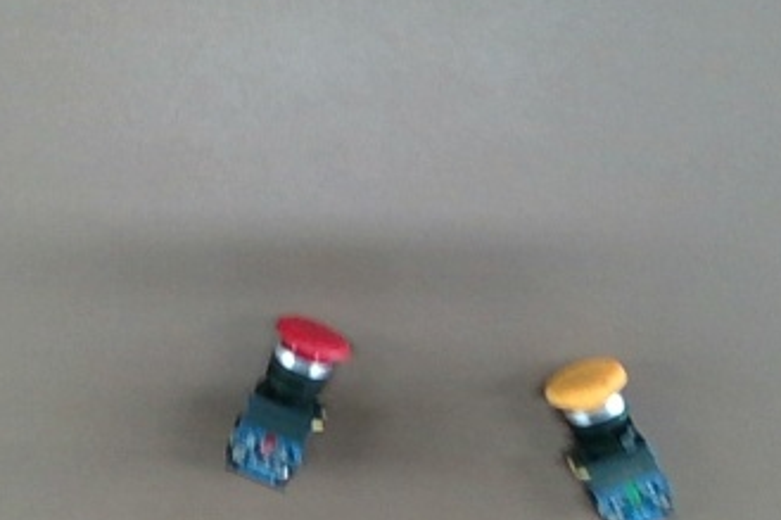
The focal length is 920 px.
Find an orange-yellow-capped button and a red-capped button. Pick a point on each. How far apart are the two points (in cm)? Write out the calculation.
Orange-yellow-capped button: pixel (580, 388), depth ≈ 43.9 cm
Red-capped button: pixel (312, 340), depth ≈ 44.1 cm
Difference in the image plane ≈ 13.0 cm
Depth difference = 44.1 − 43.9 = 0.2 cm
Total distance = √(difference in the image plane² + depth difference²) = √(13.0² + 0.2²) = 13.0 cm
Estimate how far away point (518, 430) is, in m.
0.469
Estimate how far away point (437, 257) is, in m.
0.456
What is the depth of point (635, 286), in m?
0.455
